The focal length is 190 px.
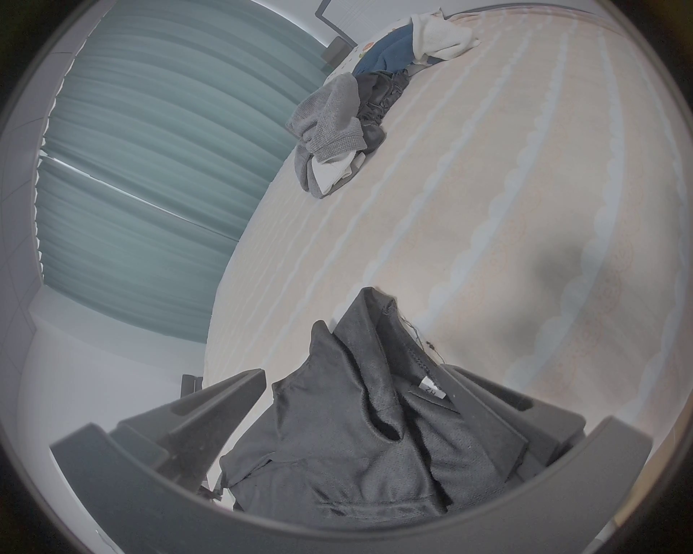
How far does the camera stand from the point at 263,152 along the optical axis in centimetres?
117.4

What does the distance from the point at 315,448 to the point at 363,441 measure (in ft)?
0.207

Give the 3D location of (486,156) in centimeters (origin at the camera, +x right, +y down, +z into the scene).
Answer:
(13.0, -11.2, 12.9)

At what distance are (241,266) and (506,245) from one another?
0.895 m

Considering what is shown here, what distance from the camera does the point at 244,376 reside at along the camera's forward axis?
0.249 ft

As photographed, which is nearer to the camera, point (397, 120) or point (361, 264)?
point (361, 264)

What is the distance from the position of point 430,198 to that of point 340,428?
0.221 metres

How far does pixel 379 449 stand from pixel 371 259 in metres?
0.171

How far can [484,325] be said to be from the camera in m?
0.103

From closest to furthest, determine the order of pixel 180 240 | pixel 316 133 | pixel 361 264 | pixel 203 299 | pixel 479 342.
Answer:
pixel 479 342 → pixel 361 264 → pixel 316 133 → pixel 180 240 → pixel 203 299

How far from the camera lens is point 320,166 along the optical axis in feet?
0.977

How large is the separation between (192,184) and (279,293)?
1474mm

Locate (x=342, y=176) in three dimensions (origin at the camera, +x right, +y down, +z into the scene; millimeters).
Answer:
(-6, -167, 287)

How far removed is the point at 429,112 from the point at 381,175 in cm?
12.8

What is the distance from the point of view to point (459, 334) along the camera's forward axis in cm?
11.3

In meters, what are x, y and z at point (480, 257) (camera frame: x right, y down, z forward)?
(0.097, -0.015, 0.117)

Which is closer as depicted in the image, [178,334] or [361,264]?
[361,264]

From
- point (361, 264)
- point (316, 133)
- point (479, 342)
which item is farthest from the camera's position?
point (316, 133)

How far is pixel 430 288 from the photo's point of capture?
141mm

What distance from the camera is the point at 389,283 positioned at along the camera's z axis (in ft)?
0.563

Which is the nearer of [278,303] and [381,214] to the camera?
[381,214]

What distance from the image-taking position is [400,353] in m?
0.136

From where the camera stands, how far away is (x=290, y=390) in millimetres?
200
